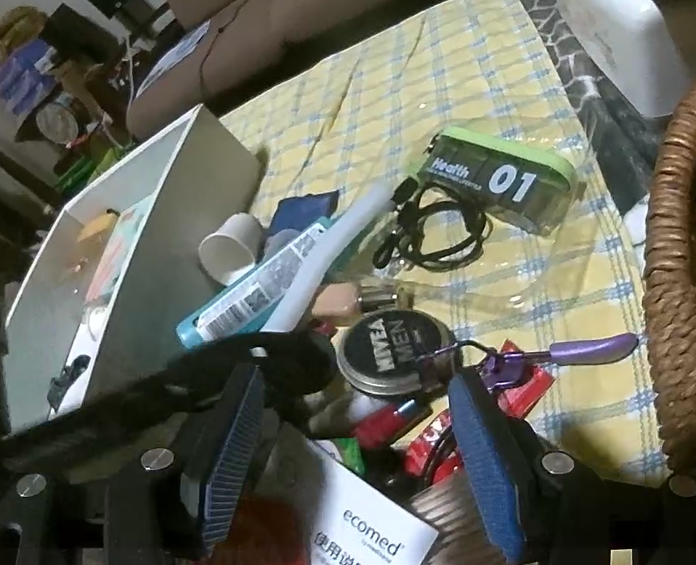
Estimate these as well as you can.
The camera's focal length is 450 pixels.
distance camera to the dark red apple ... Not in the image.
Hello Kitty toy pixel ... Not in the image.
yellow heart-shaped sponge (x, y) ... Not found.
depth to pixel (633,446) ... 155 mm.
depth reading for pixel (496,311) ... 231 mm.
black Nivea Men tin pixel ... (394,357)
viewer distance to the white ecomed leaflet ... 171 mm.
